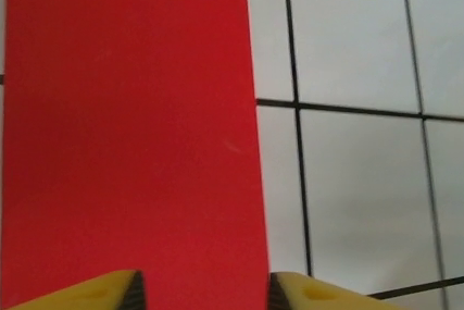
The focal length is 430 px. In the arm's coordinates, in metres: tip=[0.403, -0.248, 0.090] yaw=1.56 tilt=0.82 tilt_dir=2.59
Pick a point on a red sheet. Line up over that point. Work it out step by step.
Red sheet: at (126, 132)
Spot straight below the gripper: (102, 264)
Offset right in the picture ≈ 0.007 m
Offset up in the picture ≈ 0.052 m
Picture right, in the arm's axes = (cos(yaw), sin(yaw)) = (cos(1.56), sin(1.56)) = (0.011, 1.000)
Picture up, in the arm's axes = (-sin(yaw), cos(yaw)) = (-1.000, 0.011)
Move = offset right × picture right + offset up × picture up = 0.007 × (0.011, 1.000) + 0.052 × (-1.000, 0.011) = (-0.052, 0.008) m
Target = tip + move = (0.403, -0.248) + (-0.052, 0.008) = (0.351, -0.240) m
Length of the move = √((-0.052)² + 0.008²) = 0.053 m
Lined up already (within 0.02 m)? 0.053 ≥ 0.02, so no
